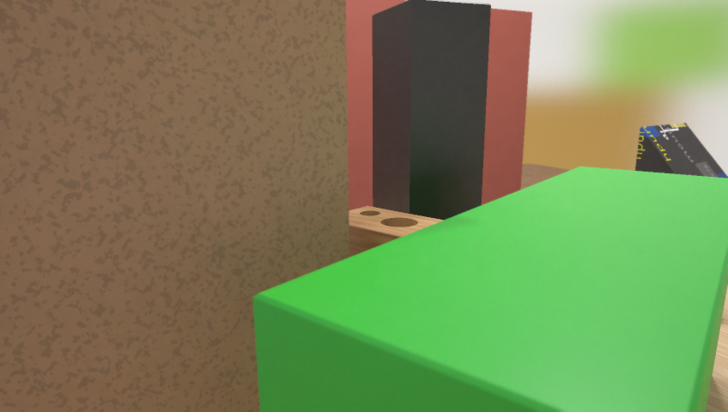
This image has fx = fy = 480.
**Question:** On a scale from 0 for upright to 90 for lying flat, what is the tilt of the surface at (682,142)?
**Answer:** ~40°

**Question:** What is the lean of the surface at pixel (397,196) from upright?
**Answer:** ~0°

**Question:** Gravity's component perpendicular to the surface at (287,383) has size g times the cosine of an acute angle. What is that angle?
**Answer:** ~90°

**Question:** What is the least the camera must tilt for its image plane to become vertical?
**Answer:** ~13°

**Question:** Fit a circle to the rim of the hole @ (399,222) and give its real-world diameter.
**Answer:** ~20 millimeters

